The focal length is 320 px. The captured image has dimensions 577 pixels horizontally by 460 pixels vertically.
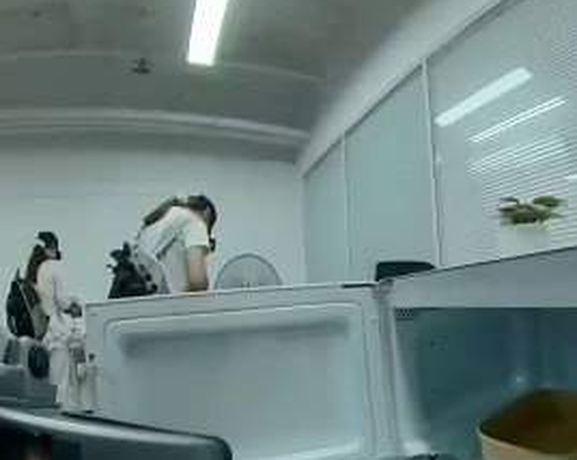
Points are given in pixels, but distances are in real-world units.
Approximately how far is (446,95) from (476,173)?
0.541m

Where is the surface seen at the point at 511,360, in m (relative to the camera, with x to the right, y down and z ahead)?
(0.323, 0.193, 0.380)

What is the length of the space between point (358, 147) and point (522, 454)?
251.1cm

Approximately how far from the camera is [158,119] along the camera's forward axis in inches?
129.07

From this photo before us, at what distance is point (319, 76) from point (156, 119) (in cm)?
159.3

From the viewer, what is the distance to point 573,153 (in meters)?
0.866

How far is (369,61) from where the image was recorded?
2.447 metres

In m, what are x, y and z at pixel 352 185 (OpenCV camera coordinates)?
(0.475, -0.351, 2.572)

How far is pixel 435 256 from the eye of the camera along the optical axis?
5.152 feet

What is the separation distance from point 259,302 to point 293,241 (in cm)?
324.8

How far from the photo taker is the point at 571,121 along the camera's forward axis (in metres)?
0.884

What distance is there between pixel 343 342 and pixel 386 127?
205.5 cm

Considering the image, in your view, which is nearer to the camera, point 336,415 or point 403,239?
point 336,415

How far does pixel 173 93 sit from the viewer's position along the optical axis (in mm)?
3506

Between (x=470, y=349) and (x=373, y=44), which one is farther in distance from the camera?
(x=373, y=44)

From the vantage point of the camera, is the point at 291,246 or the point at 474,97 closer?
the point at 474,97

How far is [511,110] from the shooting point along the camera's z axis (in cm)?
117.2

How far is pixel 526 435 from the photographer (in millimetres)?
245

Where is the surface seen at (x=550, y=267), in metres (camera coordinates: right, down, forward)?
(0.138, 0.016, 0.136)

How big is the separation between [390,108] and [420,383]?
6.931 ft

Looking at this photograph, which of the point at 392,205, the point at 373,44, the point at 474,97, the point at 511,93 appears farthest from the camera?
the point at 373,44

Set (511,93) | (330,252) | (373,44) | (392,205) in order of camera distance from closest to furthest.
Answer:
(511,93)
(392,205)
(373,44)
(330,252)

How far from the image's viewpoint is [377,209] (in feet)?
7.143
